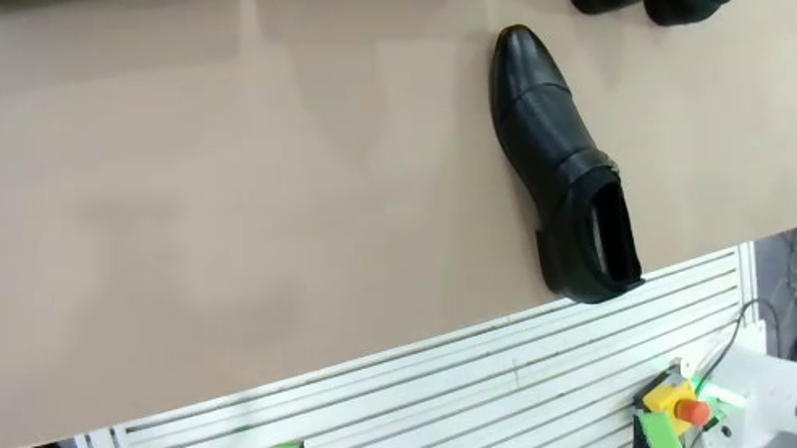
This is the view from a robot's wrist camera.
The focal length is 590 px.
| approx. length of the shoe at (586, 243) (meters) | 0.272 |
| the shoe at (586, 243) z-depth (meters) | 0.511 |
